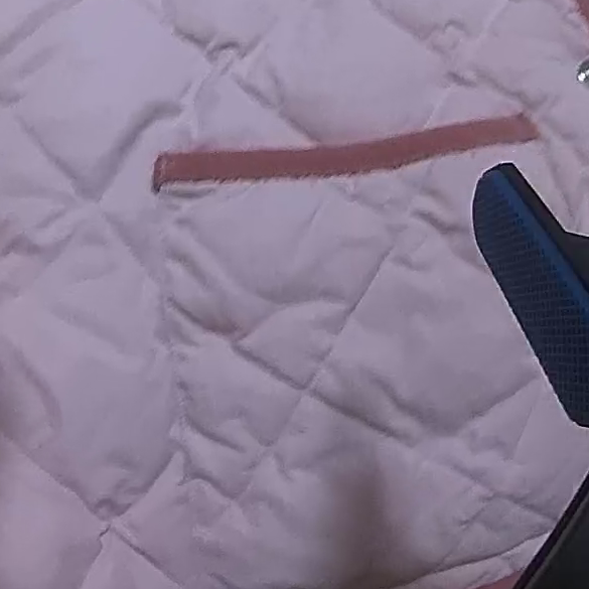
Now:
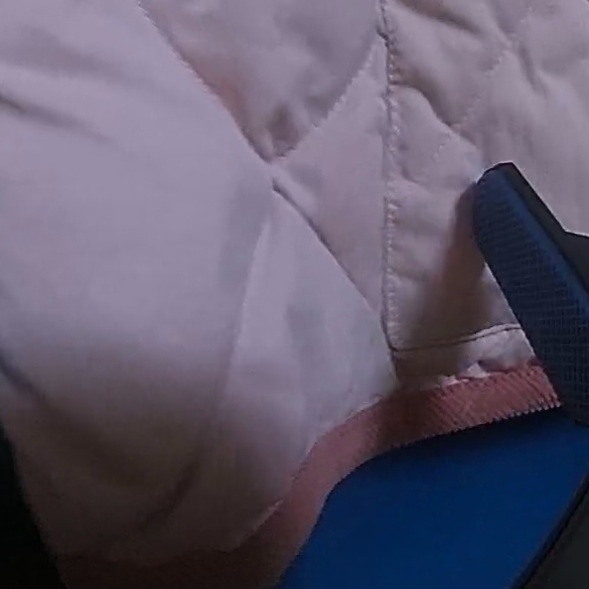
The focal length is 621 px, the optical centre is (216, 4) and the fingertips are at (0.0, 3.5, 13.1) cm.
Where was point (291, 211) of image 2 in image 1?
[122, 545]
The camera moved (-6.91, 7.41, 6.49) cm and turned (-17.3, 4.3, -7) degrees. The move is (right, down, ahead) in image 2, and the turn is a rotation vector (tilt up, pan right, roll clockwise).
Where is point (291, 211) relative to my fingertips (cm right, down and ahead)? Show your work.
Match in image 1: (122, 545)
Lens distortion: too large to triangulate
Depth by eye ≈ 10.0 cm
Right of the camera ≈ 1.3 cm
Down from the camera ≈ 3.5 cm
Offset = (right, down, depth) − fingertips = (1.3, 3.5, 10.0) − (0.0, 3.5, 13.1) = (1.3, 0.0, -3.1) cm
Between the fingers? maybe
